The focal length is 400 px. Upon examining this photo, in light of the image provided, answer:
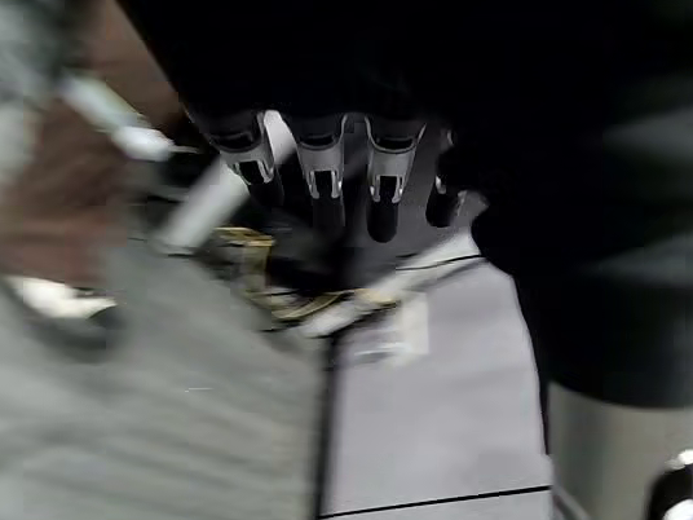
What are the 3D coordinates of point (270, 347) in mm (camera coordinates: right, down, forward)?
(-161, 188, 859)

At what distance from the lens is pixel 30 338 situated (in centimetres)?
56.6

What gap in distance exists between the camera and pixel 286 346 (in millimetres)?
889

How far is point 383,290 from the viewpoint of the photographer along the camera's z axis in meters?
0.844

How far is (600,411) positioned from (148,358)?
718mm

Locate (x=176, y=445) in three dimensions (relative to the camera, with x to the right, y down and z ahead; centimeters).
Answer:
(-27.3, 29.9, 64.3)

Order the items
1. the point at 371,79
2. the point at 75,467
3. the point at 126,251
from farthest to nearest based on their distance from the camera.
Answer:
1. the point at 126,251
2. the point at 75,467
3. the point at 371,79

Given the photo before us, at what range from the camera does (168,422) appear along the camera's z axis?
2.130 feet

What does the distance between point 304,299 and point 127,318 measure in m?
0.334

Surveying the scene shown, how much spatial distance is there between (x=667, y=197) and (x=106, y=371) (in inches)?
28.19

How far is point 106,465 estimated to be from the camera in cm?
56.2

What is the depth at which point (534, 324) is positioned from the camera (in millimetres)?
74

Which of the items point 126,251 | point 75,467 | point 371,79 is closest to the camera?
point 371,79

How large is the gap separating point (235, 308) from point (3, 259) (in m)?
0.373

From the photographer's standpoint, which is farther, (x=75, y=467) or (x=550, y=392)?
(x=75, y=467)

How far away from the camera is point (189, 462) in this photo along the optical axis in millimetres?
646

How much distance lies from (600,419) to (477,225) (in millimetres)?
42

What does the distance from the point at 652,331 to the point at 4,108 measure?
88.1 cm

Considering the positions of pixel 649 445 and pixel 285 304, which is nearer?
pixel 649 445

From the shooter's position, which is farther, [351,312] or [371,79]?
[351,312]

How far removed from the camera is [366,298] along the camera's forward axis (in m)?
0.850

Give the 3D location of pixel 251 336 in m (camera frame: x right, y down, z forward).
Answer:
(-0.197, 0.161, 0.838)

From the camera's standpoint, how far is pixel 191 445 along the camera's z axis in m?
0.661
